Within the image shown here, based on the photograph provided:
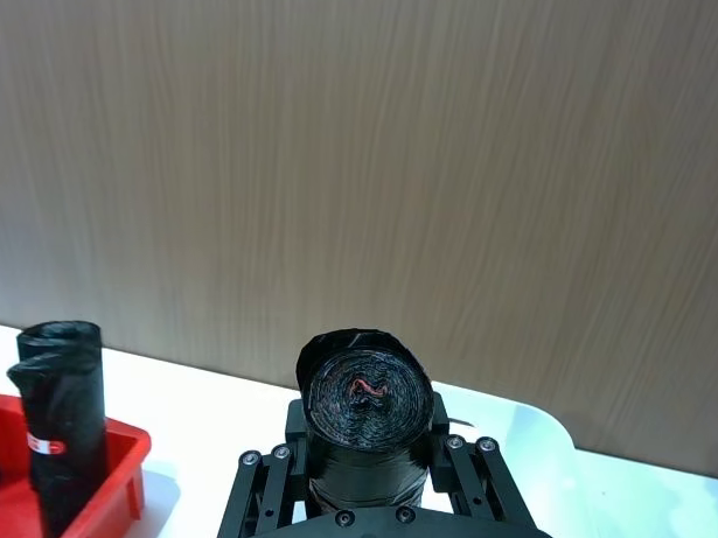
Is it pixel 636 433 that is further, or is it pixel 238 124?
pixel 636 433

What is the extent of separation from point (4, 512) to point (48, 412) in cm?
13.6

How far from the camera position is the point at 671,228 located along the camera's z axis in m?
0.37

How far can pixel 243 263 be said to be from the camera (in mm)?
455

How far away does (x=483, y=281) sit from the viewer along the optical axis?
0.42m

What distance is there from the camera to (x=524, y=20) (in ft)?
1.06

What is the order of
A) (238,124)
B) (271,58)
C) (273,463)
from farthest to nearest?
(238,124) > (271,58) > (273,463)

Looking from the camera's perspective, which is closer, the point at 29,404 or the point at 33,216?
the point at 29,404

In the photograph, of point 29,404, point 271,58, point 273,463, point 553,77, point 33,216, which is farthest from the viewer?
point 33,216

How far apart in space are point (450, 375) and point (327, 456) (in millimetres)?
362

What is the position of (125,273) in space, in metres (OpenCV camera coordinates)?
(-0.249, 0.005, 0.487)

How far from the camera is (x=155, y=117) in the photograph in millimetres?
406

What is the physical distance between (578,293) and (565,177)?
107mm

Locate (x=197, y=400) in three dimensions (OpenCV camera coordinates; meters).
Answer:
(-0.170, 0.139, 0.482)

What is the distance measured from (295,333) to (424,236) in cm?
17.3

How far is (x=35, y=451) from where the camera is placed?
0.975ft

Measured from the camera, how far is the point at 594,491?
17.26 inches

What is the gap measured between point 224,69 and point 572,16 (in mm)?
266

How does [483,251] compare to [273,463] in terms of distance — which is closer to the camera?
[273,463]

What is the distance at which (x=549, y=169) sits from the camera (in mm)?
366

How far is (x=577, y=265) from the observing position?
0.40 m

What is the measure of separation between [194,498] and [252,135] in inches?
12.27

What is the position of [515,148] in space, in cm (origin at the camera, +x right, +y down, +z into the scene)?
(12.3, -9.5, 36.3)
